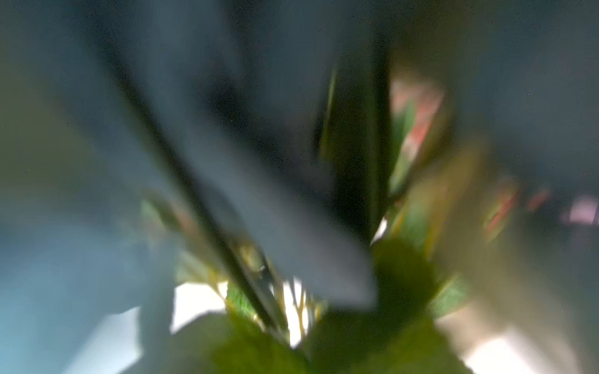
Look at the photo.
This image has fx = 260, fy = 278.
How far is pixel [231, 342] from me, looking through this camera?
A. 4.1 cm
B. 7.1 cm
B. 7.1 cm
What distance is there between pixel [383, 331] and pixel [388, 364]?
0.9 cm
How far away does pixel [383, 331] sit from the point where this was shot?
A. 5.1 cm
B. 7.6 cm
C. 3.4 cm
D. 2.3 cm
B. 7.6 cm
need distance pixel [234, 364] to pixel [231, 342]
0.5 cm
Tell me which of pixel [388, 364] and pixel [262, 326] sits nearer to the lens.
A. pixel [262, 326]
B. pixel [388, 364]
B. pixel [388, 364]
